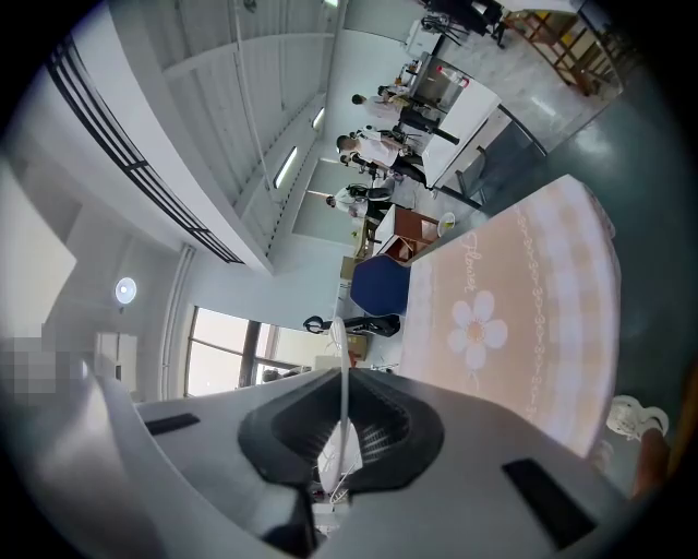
> For the log: distance between the spot at pixel (459, 150) and the spot at pixel (286, 314) in m?
3.83
> For the log: distance between the spot at pixel (272, 150) and the spot at pixel (429, 378) in m?
3.72
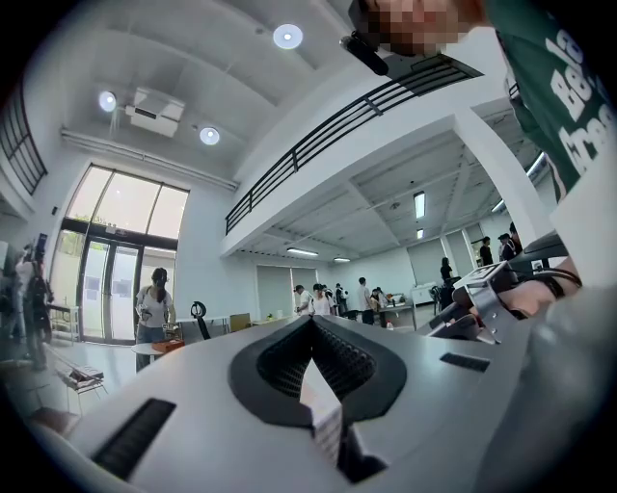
> For the log: distance between the spot at pixel (271, 126) and the spot at pixel (203, 135) in m?
1.71
> For the log: distance between the spot at pixel (389, 271) and the spot at pixel (292, 261) in m?
3.94
